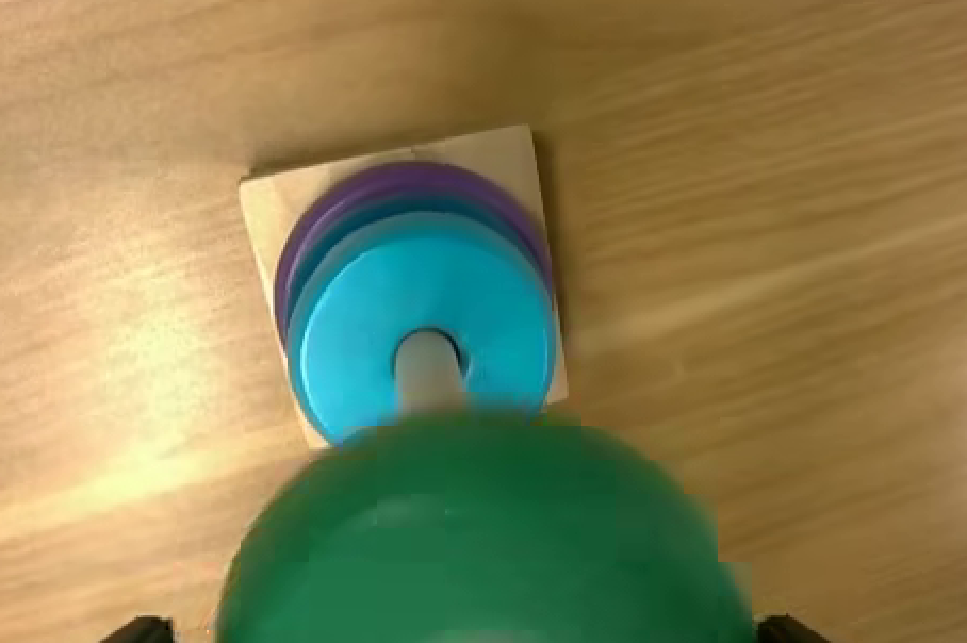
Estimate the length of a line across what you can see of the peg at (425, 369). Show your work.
Real span ≈ 1.3 cm
Edges: (395, 375), (458, 364)
Span in the image = sqrt((458 - 395)^2 + (375 - 364)^2) = 64 px
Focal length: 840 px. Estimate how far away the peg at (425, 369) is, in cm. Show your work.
Depth = focal length * real span / span in the image = 840 * 1.3 / 64 = 17.1 cm
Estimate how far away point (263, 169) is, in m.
0.247
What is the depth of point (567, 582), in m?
0.079
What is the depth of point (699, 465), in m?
0.296
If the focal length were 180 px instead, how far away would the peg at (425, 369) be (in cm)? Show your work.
Depth = focal length * real span / span in the image = 180 * 1.3 / 64 = 3.7 cm
